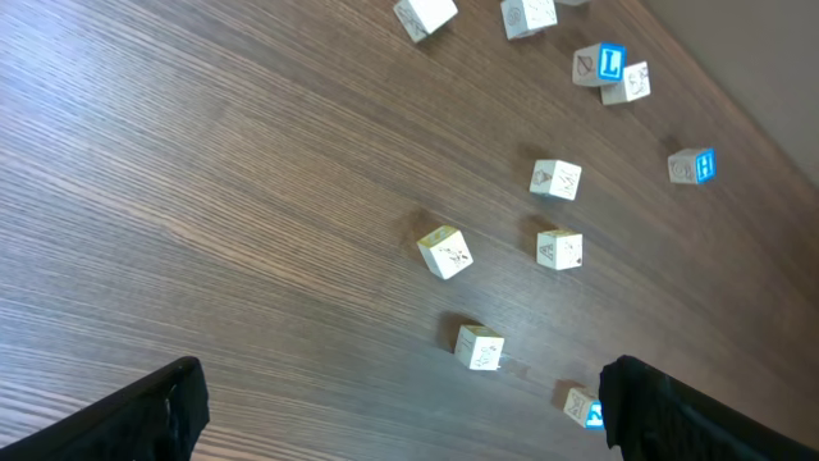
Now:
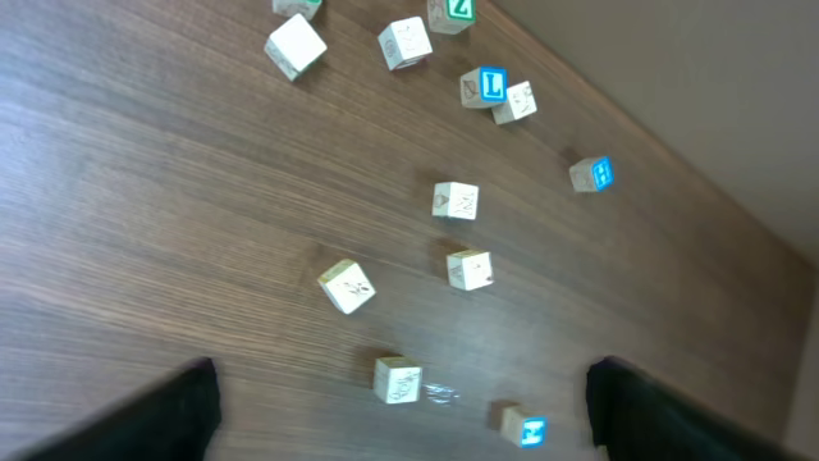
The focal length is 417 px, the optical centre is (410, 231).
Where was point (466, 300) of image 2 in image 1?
[549, 279]
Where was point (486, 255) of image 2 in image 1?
[579, 237]
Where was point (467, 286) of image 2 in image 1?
[557, 265]
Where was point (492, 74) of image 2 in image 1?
[611, 52]
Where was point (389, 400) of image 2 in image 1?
[472, 366]
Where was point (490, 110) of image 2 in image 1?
[599, 89]
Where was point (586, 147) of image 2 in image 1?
[689, 137]
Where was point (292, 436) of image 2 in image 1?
[377, 386]
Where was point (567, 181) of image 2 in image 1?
[664, 170]
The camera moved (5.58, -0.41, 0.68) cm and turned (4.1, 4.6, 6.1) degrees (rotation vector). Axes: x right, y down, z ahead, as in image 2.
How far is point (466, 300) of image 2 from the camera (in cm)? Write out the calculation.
Match in image 1: (549, 279)
Lens distortion: small
Without the rotation = (549, 279) rotated by (-4.1, -4.6, -6.1) degrees = (520, 295)
Parallax in x = 520 - 466 = 54 px
Pixels from centre = 520 - 410 = 110 px
Depth = (focal length · move right - pixels from centre · move ahead) / parallax = (417 · 5.58 - 110 · 0.68) / 54 = (2326.86 - 74.8) / 54 = 2252.06 / 54 = 41.7 cm
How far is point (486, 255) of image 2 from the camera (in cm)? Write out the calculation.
Match in image 1: (579, 237)
Lens distortion: small
Without the rotation = (579, 237) rotated by (-4.1, -4.6, -6.1) degrees = (543, 250)
Parallax in x = 543 - 486 = 57 px
Pixels from centre = 543 - 410 = 133 px
Depth = (focal length · move right - pixels from centre · move ahead) / parallax = (417 · 5.58 - 133 · 0.68) / 57 = (2326.86 - 90.44) / 57 = 2236.42 / 57 = 39.2 cm
